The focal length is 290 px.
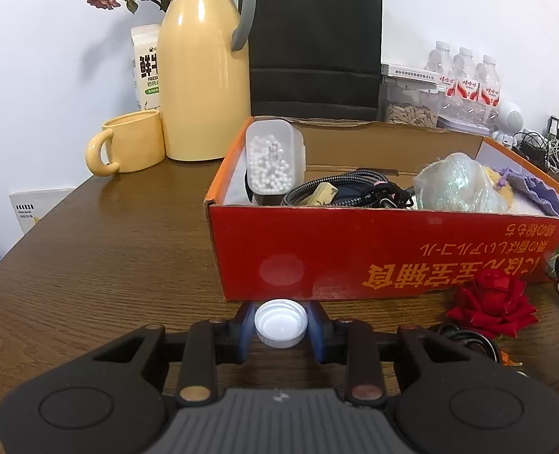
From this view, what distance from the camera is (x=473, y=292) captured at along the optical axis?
14.9cm

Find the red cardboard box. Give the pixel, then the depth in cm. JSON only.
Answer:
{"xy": [362, 256], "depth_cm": 15.9}

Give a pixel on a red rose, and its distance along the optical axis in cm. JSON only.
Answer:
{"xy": [492, 301], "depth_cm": 13.5}

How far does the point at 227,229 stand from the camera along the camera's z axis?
15.0 cm

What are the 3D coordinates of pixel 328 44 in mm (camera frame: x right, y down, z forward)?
(84, -318, 436)

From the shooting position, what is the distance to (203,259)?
0.223 m

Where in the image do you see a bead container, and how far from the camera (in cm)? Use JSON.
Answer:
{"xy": [272, 158], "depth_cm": 24.2}

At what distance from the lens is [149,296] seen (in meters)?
0.188

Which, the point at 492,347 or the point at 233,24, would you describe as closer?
the point at 492,347

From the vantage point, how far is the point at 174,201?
1.008ft

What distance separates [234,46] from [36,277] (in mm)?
354

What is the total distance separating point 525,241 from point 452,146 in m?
0.237

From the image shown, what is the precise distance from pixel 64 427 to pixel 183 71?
1.327 ft

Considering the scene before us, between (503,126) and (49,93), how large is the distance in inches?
47.29

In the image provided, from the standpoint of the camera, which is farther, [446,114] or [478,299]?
[446,114]

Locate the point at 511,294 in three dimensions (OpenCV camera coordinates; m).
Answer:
(0.138, 0.039, 0.131)

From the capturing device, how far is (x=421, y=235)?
0.487 ft

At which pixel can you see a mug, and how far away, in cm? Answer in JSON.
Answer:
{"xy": [131, 143], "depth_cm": 37.2}

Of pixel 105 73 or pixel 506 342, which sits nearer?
pixel 506 342

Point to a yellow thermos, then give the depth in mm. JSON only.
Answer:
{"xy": [205, 72], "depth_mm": 345}

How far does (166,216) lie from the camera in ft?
0.923

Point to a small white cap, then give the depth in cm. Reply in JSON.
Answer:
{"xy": [281, 323], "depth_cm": 12.9}

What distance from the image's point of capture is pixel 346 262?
0.161m
